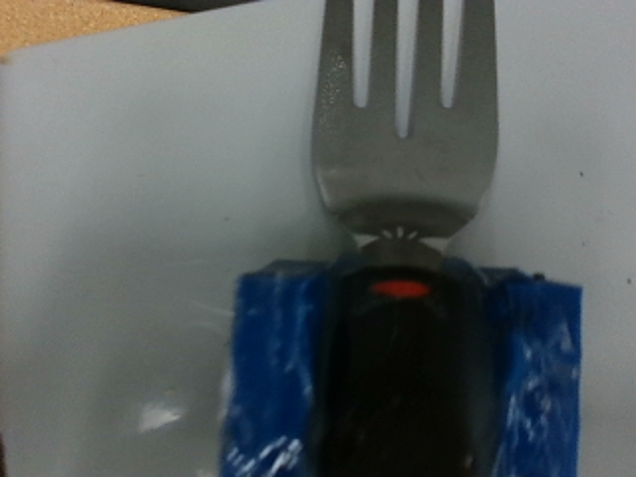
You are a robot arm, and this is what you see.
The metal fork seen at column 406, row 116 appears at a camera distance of 142 millimetres.
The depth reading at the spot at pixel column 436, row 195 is 133 millimetres.
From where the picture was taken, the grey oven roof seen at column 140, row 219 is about 141 millimetres away.
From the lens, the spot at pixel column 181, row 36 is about 155 millimetres away.
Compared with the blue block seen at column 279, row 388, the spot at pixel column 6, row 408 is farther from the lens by 52 millimetres.
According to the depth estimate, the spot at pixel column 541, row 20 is 150 millimetres from the camera.
